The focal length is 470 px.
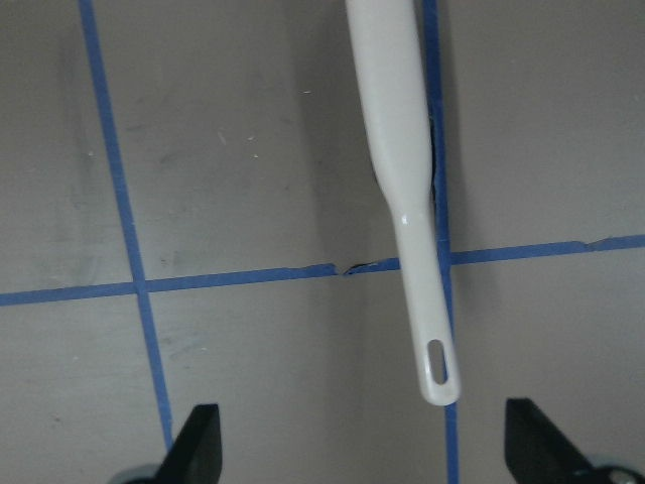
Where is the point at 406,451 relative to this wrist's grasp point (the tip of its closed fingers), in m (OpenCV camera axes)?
(0.058, 0.120, 0.239)

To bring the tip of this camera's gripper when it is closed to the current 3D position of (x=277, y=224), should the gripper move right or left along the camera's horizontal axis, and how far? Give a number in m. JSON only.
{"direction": "left", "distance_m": 0.048}

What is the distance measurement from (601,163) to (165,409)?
39.4 centimetres

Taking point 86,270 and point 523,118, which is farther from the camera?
point 86,270

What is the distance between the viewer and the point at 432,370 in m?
0.29

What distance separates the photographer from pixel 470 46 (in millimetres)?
326

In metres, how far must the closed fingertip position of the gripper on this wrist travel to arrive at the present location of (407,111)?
0.19

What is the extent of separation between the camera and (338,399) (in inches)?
15.32

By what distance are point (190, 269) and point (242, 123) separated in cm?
11.9

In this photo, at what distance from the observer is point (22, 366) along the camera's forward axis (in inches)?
15.12

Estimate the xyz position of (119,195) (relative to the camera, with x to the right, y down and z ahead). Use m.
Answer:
(-0.154, -0.037, 0.352)

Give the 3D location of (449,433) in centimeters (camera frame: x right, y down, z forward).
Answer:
(10.7, 16.0, 39.6)

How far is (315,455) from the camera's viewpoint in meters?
0.40

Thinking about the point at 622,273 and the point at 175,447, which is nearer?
the point at 175,447

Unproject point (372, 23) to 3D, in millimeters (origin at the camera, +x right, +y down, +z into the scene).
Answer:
(29, -130, 276)

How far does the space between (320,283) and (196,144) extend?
0.14m

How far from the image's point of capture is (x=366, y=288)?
0.37 m

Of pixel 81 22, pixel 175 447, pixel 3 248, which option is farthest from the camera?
pixel 3 248

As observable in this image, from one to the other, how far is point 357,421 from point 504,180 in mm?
228

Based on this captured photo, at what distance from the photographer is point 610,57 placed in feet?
1.07

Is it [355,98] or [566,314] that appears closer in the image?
[355,98]

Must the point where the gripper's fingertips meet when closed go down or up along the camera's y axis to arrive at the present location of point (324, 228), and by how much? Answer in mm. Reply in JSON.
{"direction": "up", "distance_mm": 69}

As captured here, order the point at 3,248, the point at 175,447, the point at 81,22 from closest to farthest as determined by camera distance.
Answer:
the point at 175,447, the point at 81,22, the point at 3,248

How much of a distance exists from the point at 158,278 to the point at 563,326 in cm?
32.3

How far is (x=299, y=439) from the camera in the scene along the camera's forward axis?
1.304 feet

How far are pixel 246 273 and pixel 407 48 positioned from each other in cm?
19.8

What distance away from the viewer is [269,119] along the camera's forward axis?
33.9 cm
